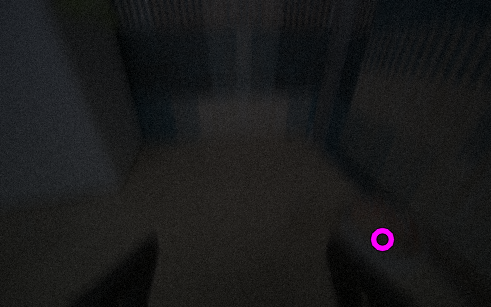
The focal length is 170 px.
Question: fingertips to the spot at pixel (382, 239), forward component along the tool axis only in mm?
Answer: 94

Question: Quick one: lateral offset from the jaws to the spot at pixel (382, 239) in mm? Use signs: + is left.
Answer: -191

